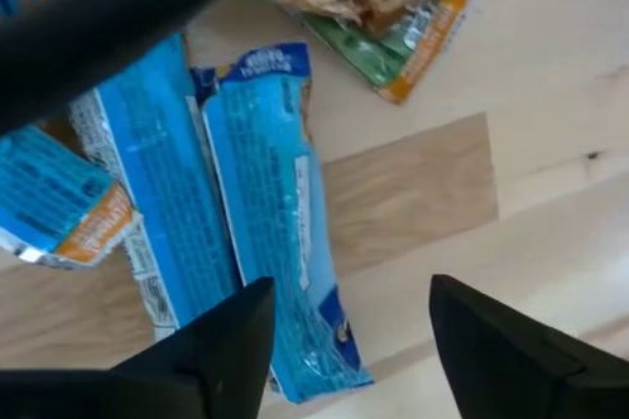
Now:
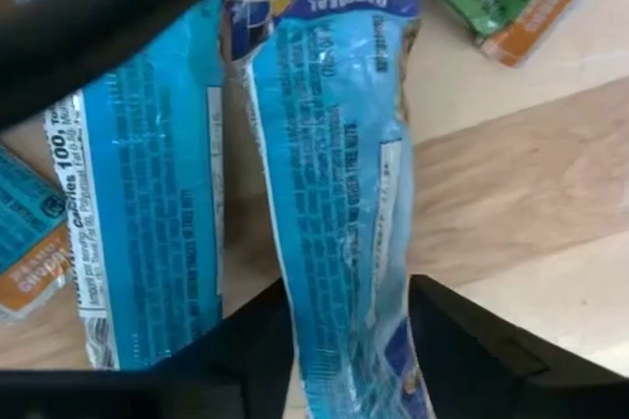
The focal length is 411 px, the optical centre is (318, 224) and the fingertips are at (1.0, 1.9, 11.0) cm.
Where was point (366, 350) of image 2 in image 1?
[302, 304]
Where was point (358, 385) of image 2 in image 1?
[297, 329]
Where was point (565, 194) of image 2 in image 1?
[448, 195]
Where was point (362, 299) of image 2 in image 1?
[294, 266]
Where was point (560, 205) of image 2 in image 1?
[445, 202]
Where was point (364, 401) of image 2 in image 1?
[303, 342]
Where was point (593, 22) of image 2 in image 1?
[452, 76]
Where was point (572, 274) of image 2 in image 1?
[460, 254]
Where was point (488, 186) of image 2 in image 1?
[392, 189]
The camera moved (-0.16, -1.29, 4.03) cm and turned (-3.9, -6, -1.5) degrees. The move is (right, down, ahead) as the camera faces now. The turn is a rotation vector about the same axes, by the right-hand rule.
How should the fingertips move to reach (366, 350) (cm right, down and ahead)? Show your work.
Match in image 1: (302, 304)
Lens distortion: small
With the camera's turn undone = (302, 304) rotated by (3.9, 6, 1.5) degrees = (343, 275)
Parallax in y = 275 - 350 = -75 px
Pixels from centre = 275 - 224 = 51 px
Depth = (focal length × move down - pixels from centre × move ahead) / parallax = (411 × (-1.29) - 51 × 4.03) / (-75) = (-530.19 - 205.53) / (-75) = -735.72 / (-75) = 9.8 cm
Right of the camera = (x - centre x) × depth / focal length = (366 - 318) × 9.8 / 411 = 1.1 cm
Down from the camera = (y - centre y) × depth / focal length = (350 - 224) × 9.8 / 411 = 3.0 cm
From the fingertips = (right, down, depth) - fingertips = (1.1, 3.0, 9.8) - (1.0, 1.9, 11.0) = (0.1, 1.1, -1.2) cm
Between the fingers? yes
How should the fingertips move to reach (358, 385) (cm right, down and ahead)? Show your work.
Match in image 1: (297, 329)
Lens distortion: small
With the camera's turn undone = (297, 329) rotated by (3.9, 6, 1.5) degrees = (338, 300)
Parallax in y = 300 - 385 = -85 px
Pixels from centre = 300 - 224 = 76 px
Depth = (focal length × move down - pixels from centre × move ahead) / parallax = (411 × (-1.29) - 76 × 4.03) / (-85) = (-530.19 - 306.28) / (-85) = -836.47 / (-85) = 9.8 cm
Right of the camera = (x - centre x) × depth / focal length = (358 - 318) × 9.8 / 411 = 1.0 cm
Down from the camera = (y - centre y) × depth / focal length = (385 - 224) × 9.8 / 411 = 3.8 cm
From the fingertips = (right, down, depth) - fingertips = (1.0, 3.8, 9.8) - (1.0, 1.9, 11.0) = (0.0, 1.9, -1.2) cm
Between the fingers? maybe
